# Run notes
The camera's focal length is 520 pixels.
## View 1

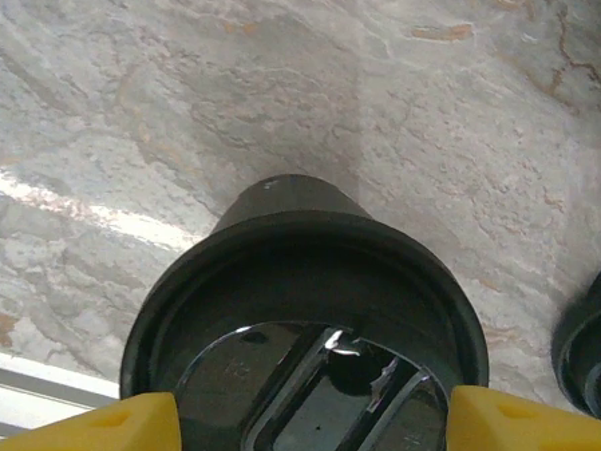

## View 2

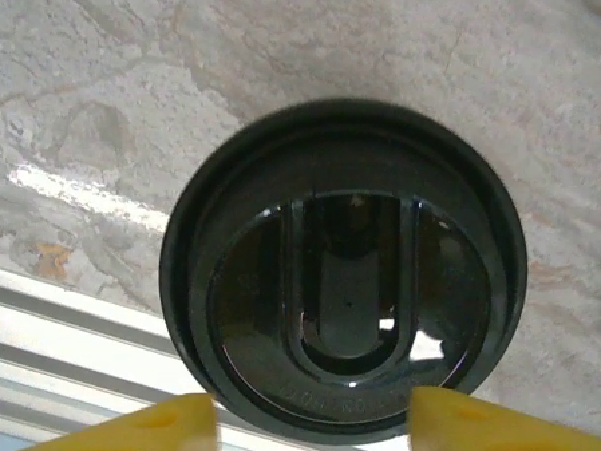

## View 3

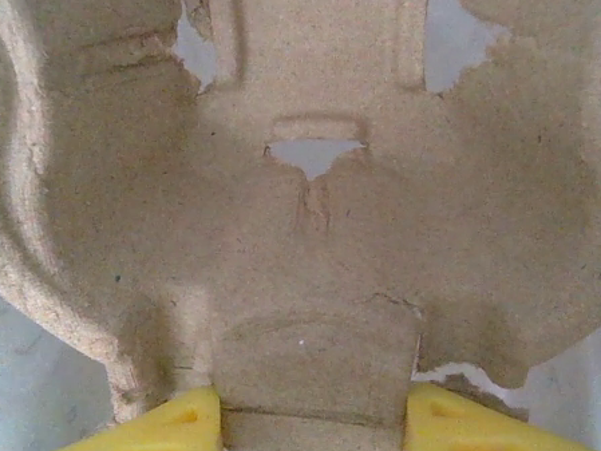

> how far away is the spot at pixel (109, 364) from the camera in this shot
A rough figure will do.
9 cm.
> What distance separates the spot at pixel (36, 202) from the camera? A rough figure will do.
8 cm.
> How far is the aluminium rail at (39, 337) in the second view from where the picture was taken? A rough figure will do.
26 cm.
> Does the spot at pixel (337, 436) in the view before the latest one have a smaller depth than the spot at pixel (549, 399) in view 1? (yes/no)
Yes.
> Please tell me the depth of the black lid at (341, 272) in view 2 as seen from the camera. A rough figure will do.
11 cm.
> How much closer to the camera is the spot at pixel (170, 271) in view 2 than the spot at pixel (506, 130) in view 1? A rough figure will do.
10 cm.
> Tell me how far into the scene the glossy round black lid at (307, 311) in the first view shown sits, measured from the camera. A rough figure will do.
10 cm.
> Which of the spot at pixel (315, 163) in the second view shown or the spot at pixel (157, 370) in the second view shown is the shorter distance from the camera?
The spot at pixel (315, 163) in the second view shown.
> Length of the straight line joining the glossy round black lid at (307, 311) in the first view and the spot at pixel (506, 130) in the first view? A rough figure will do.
16 cm.
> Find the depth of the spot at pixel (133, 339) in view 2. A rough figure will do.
25 cm.
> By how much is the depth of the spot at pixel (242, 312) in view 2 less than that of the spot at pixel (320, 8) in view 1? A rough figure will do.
9 cm.
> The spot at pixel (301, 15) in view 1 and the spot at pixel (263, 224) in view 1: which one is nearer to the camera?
The spot at pixel (263, 224) in view 1.
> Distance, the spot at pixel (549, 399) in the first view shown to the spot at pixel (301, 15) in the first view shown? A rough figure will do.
22 cm.
